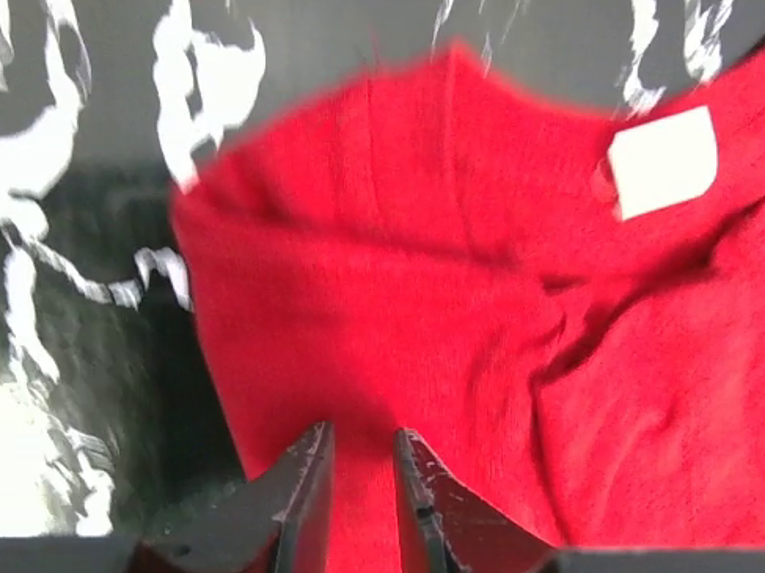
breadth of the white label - 2cm
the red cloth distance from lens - 15cm
